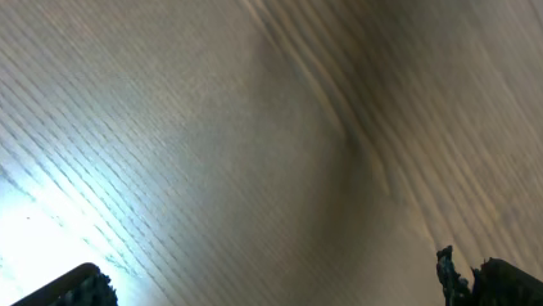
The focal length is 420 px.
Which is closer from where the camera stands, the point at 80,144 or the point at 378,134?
the point at 80,144

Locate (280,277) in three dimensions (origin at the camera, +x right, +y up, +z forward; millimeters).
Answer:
(7, -96, 326)

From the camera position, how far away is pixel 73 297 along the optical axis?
82mm

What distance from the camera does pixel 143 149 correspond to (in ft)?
0.96

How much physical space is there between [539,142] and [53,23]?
39.4 centimetres

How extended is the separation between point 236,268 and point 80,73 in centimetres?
17.5

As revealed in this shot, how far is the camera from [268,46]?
0.30m

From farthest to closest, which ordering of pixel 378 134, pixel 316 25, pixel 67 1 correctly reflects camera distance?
1. pixel 378 134
2. pixel 316 25
3. pixel 67 1

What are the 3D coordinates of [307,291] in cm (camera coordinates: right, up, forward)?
(2.9, -10.9, 33.2)

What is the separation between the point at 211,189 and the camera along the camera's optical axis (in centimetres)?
30.6

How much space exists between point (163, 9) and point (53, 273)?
0.637 feet

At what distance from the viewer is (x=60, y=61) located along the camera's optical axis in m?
0.28

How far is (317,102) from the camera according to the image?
31.1 cm

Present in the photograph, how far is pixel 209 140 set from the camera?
0.985ft

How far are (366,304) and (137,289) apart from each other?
7.09 inches

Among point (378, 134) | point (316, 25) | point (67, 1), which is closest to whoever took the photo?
point (67, 1)

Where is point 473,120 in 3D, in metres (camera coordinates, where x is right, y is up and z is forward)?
(0.169, 0.027, 0.340)

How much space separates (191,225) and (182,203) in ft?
0.06

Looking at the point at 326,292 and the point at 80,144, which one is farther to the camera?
the point at 326,292

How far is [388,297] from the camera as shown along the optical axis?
1.139 ft

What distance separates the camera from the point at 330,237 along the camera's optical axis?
32.9cm
